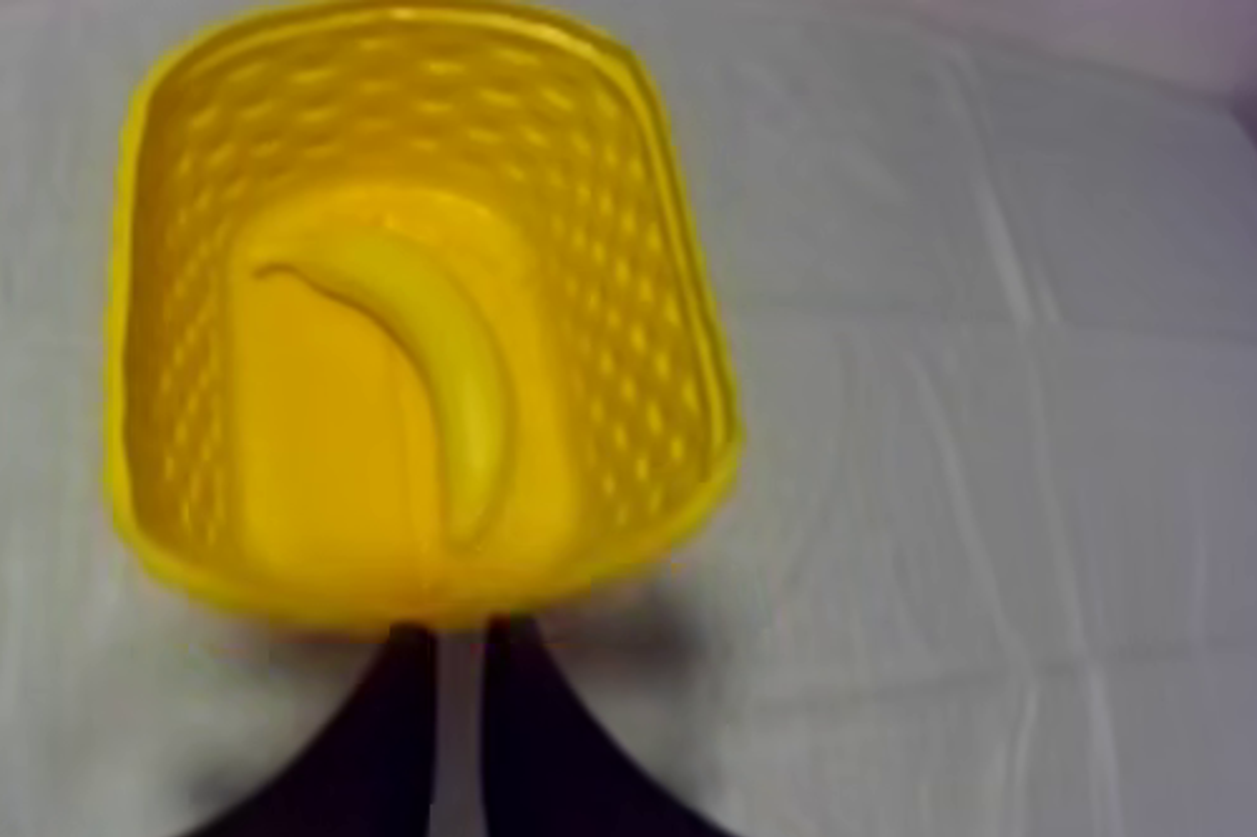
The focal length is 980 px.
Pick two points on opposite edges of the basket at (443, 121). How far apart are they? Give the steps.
Real size ≈ 17.9 cm
Opposite edges: (109, 316), (715, 316)
Apparent size = 715 − 109 = 606 px
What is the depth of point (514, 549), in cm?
36.6
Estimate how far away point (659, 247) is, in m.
0.320
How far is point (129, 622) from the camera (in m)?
0.338
